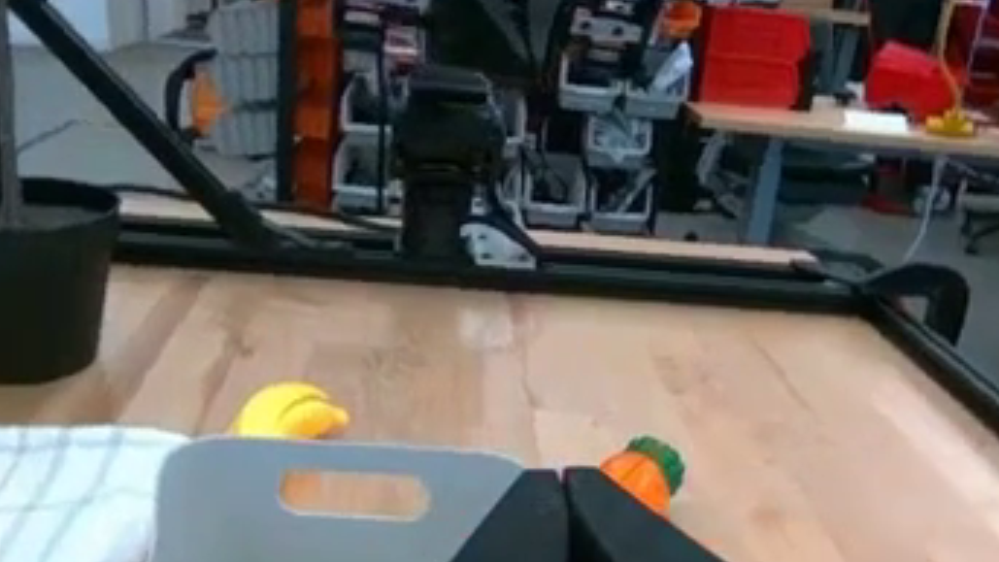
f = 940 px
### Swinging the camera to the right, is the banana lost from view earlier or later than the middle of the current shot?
earlier

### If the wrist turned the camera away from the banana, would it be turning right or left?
right

